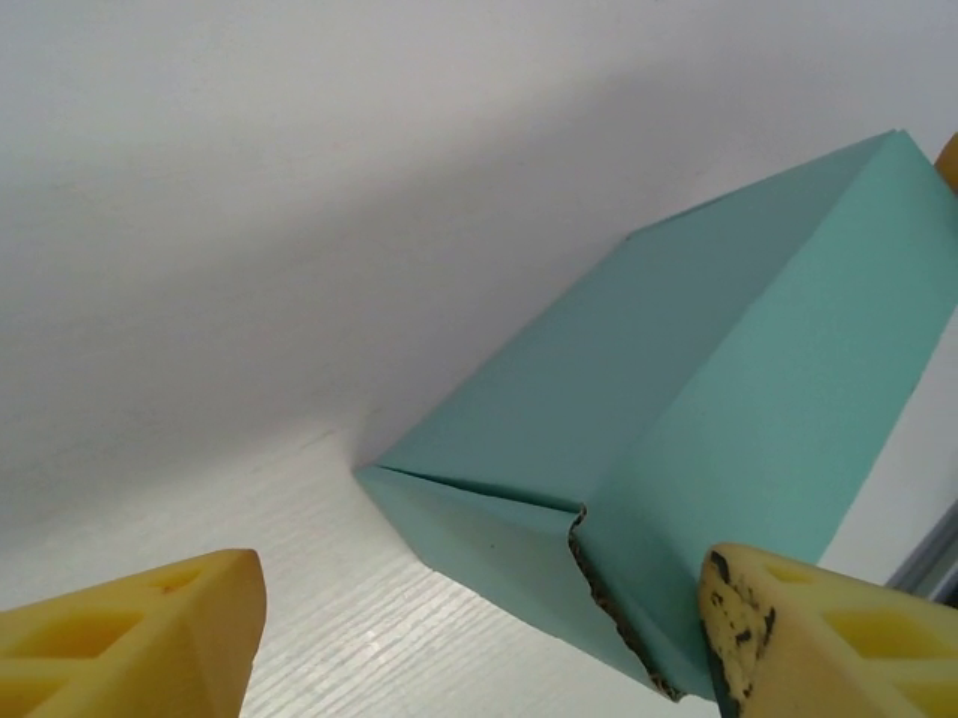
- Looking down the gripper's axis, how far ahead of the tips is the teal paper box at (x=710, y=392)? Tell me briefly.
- The teal paper box is 2.2cm ahead.
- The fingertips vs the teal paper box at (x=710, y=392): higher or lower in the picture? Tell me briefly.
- The fingertips are lower in the picture.
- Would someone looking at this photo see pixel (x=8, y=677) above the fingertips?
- No.
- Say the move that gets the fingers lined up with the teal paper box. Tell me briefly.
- Roughly 3.9cm to the right and 2.2cm up.
